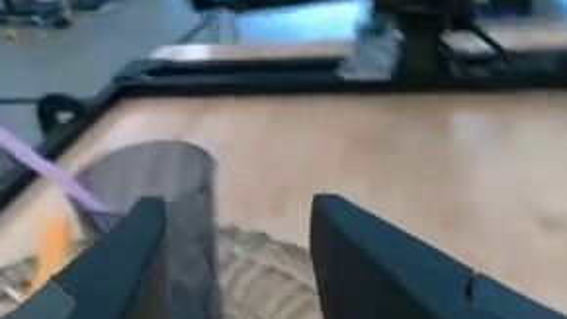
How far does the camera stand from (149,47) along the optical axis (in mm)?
3614

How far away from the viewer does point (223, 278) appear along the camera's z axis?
462 millimetres

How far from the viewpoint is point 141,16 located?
13.655 feet

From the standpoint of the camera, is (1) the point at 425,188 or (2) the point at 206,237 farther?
(1) the point at 425,188

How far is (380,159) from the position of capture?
58.9cm

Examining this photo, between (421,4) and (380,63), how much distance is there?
8.1 cm

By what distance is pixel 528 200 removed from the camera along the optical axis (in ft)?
1.683

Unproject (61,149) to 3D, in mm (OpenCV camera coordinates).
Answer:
(-244, -10, 673)

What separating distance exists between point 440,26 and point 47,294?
0.656m

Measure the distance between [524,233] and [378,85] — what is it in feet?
0.866

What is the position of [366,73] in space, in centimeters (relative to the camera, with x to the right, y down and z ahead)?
(8.7, -9.4, 70.4)

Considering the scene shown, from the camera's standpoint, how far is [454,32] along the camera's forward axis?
0.684 m

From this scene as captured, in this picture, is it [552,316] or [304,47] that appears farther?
[304,47]

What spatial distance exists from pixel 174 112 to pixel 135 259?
0.662 metres

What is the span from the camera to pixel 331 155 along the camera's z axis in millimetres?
603

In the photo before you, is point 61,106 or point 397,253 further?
point 61,106

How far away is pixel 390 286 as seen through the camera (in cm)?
7.9

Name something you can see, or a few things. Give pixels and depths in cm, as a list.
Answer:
- cup [188, 247]: 36.4 cm
